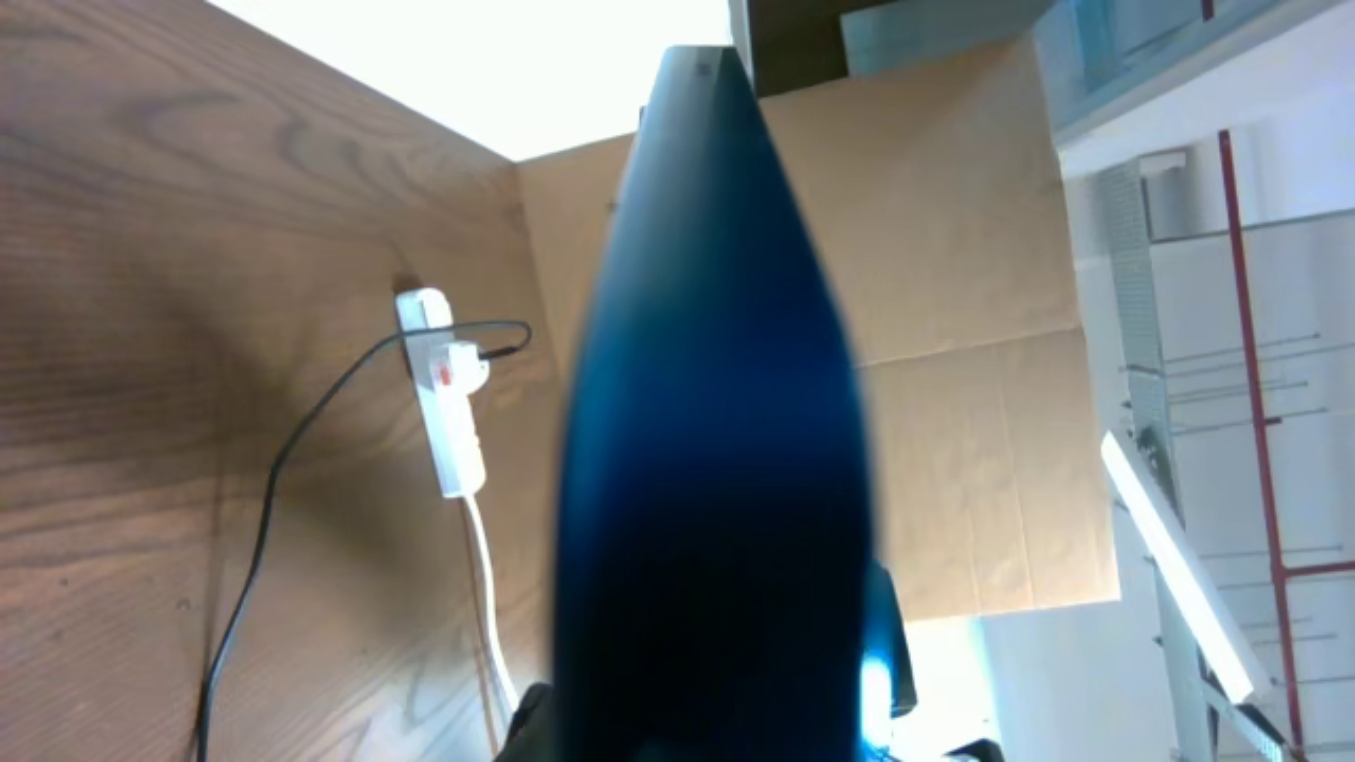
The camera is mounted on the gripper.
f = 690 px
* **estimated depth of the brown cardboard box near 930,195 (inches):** 37.3
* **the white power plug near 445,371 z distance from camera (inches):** 25.1
